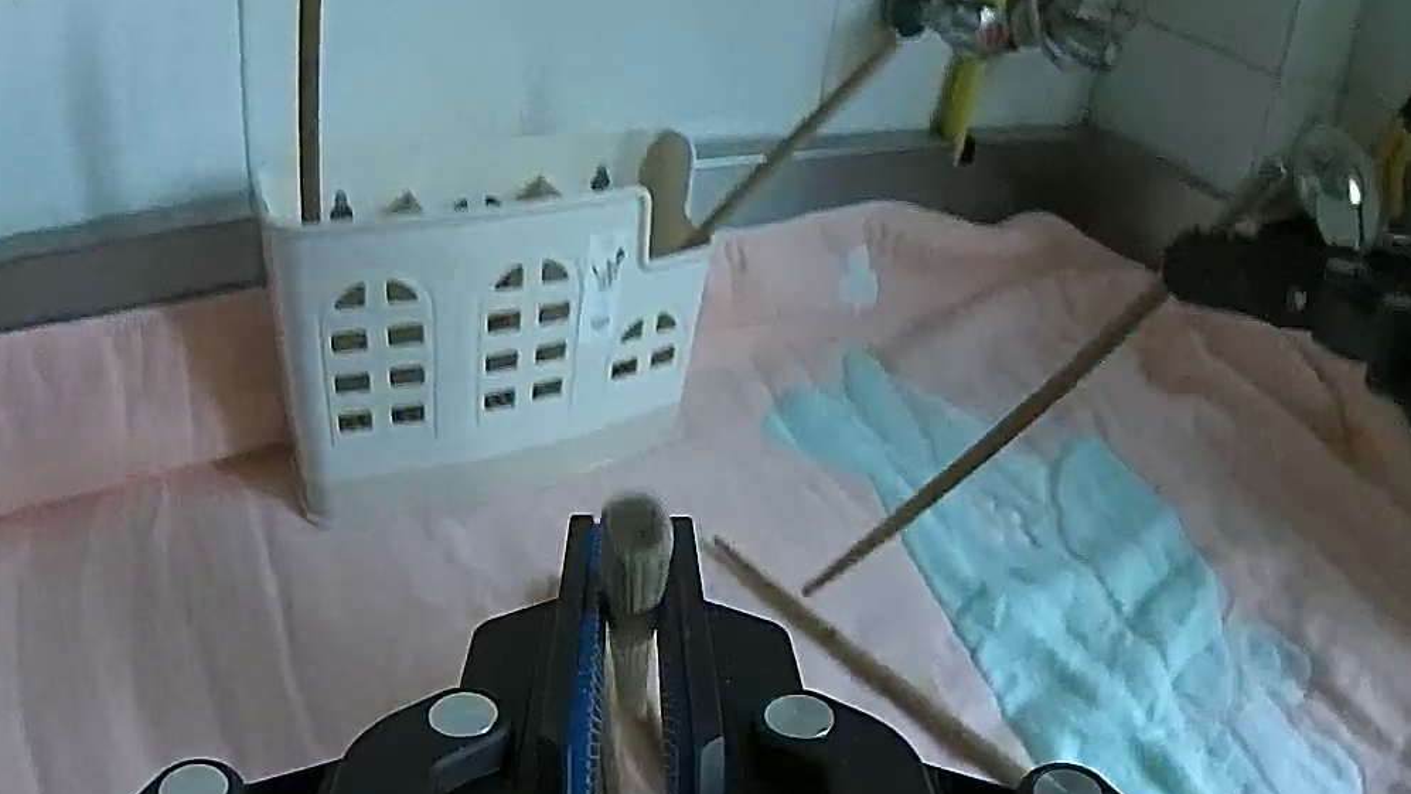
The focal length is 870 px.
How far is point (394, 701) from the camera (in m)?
0.285
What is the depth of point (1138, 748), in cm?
28.0
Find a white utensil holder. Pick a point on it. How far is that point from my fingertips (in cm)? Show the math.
Where the fingertips would meet: pixel (630, 551), depth ≈ 13.1 cm
White utensil holder: pixel (501, 337), depth ≈ 34.6 cm
Ahead = object depth − fingertip depth = 34.6 − 13.1 = 21.5 cm
Right of the fingertips ≈ -5.2 cm
Down from the fingertips ≈ -2.9 cm
Distance = √(ahead² + right² + down²) = √(21.5² + (-5.2)² + (-2.9)²) = 22.3 cm
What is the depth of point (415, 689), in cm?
29.0
